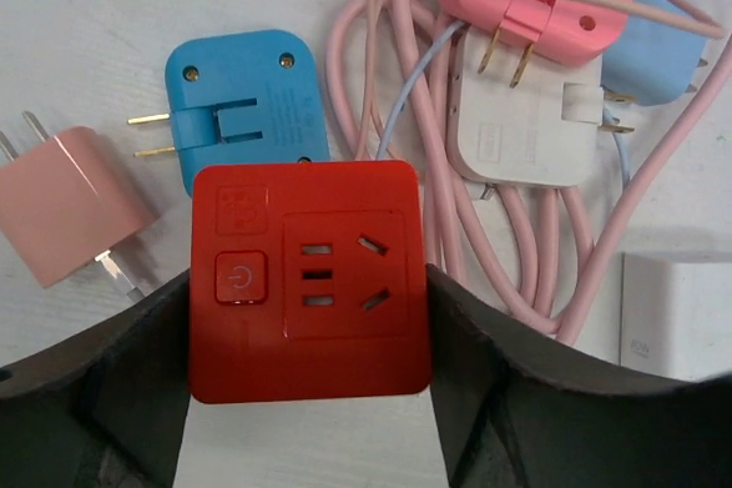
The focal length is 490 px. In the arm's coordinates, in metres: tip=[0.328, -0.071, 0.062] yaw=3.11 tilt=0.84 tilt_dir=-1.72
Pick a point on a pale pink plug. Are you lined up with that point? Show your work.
Pale pink plug: pixel (60, 207)
Spot straight below the gripper: (314, 272)
Gap right in the picture ≈ -0.083 m
Gap up in the picture ≈ 0.018 m
Picture right, in the arm's axes = (cos(yaw), sin(yaw)) = (cos(3.11), sin(3.11)) = (-1.000, 0.032)
Picture up, in the arm's axes = (-sin(yaw), cos(yaw)) = (-0.032, -1.000)
Move = gap right × picture right + gap up × picture up = -0.083 × (-1.000, 0.032) + 0.018 × (-0.032, -1.000) = (0.082, -0.021) m
Goal = tip + move = (0.328, -0.071) + (0.082, -0.021) = (0.410, -0.092) m
Length of the move = √(0.082² + (-0.021)²) = 0.085 m
Lined up (within 0.02 m)? 0.085 ≥ 0.02, so no
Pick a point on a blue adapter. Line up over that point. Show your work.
Blue adapter: pixel (247, 107)
Spot straight below the gripper: (314, 272)
Gap right in the picture ≈ -0.022 m
Gap up in the picture ≈ 0.055 m
Picture right, in the arm's axes = (cos(yaw), sin(yaw)) = (cos(3.11), sin(3.11)) = (-1.000, 0.032)
Picture up, in the arm's axes = (-sin(yaw), cos(yaw)) = (-0.032, -1.000)
Move = gap right × picture right + gap up × picture up = -0.022 × (-1.000, 0.032) + 0.055 × (-0.032, -1.000) = (0.020, -0.056) m
Goal = tip + move = (0.328, -0.071) + (0.020, -0.056) = (0.348, -0.127) m
Length of the move = √(0.020² + (-0.056)²) = 0.059 m
Lined up already (within 0.02 m)? 0.059 ≥ 0.02, so no
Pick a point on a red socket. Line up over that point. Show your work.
Red socket: pixel (306, 251)
Spot straight below the gripper: (314, 272)
Gap right in the picture ≈ -0.004 m
Gap up in the picture ≈ 0.011 m
Picture right, in the arm's axes = (cos(yaw), sin(yaw)) = (cos(3.11), sin(3.11)) = (-1.000, 0.032)
Picture up, in the arm's axes = (-sin(yaw), cos(yaw)) = (-0.032, -1.000)
Move = gap right × picture right + gap up × picture up = -0.004 × (-1.000, 0.032) + 0.011 × (-0.032, -1.000) = (0.004, -0.011) m
Goal = tip + move = (0.328, -0.071) + (0.004, -0.011) = (0.332, -0.082) m
Length of the move = √(0.004² + (-0.011)²) = 0.012 m
Lined up already (within 0.02 m)? 0.012 < 0.02, so yes
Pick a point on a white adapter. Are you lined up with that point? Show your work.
White adapter: pixel (533, 127)
Spot straight below the gripper: (314, 272)
Gap right in the picture ≈ 0.084 m
Gap up in the picture ≈ 0.049 m
Picture right, in the arm's axes = (cos(yaw), sin(yaw)) = (cos(3.11), sin(3.11)) = (-1.000, 0.032)
Picture up, in the arm's axes = (-sin(yaw), cos(yaw)) = (-0.032, -1.000)
Move = gap right × picture right + gap up × picture up = 0.084 × (-1.000, 0.032) + 0.049 × (-0.032, -1.000) = (-0.086, -0.046) m
Goal = tip + move = (0.328, -0.071) + (-0.086, -0.046) = (0.242, -0.117) m
Length of the move = √((-0.086)² + (-0.046)²) = 0.098 m
Lined up (within 0.02 m)? 0.098 ≥ 0.02, so no
